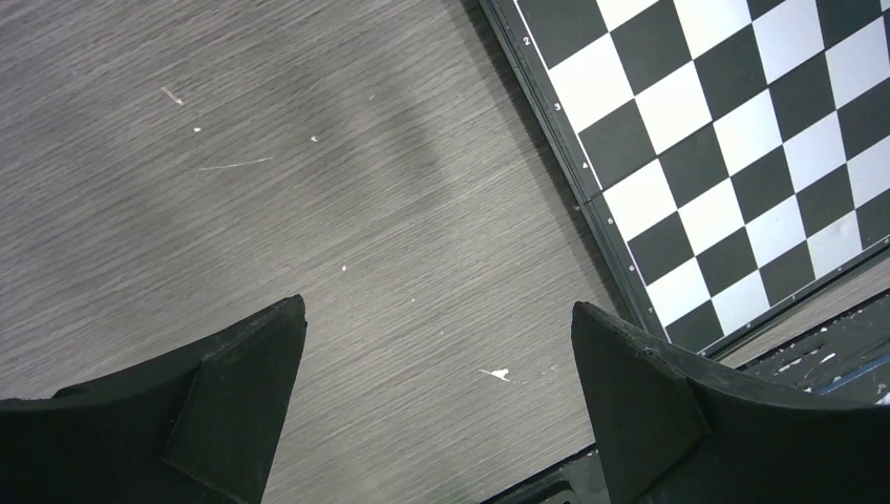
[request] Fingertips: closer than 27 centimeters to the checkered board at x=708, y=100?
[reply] yes
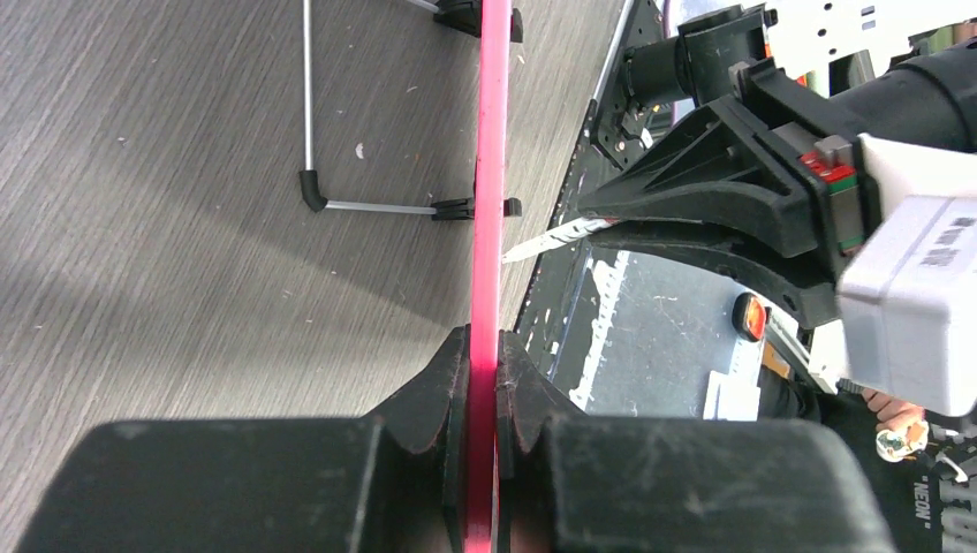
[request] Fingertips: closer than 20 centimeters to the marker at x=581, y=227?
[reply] yes
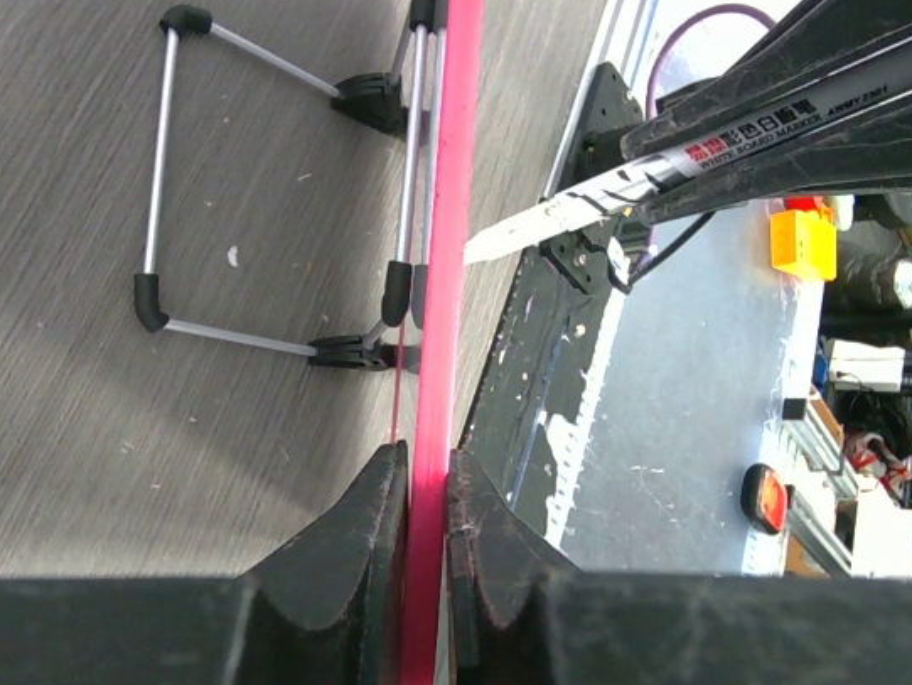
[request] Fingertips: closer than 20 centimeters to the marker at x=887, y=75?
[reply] yes
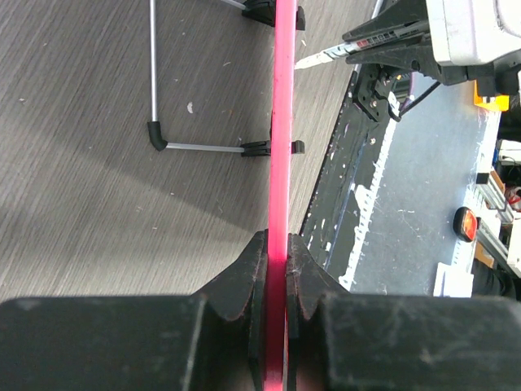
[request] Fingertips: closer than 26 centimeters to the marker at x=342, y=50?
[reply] yes
